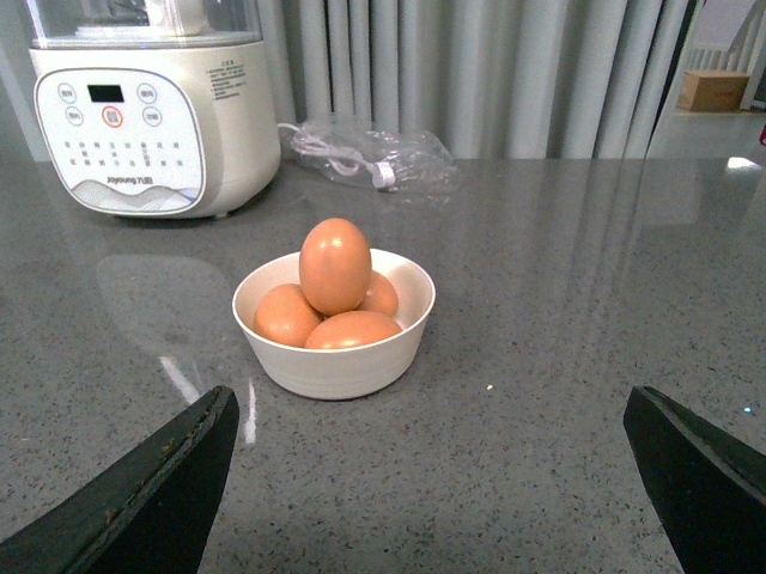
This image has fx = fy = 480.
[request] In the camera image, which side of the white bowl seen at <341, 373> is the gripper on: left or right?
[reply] right
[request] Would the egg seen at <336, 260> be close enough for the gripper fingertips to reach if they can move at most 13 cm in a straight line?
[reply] no
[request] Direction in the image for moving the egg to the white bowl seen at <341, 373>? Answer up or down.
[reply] down
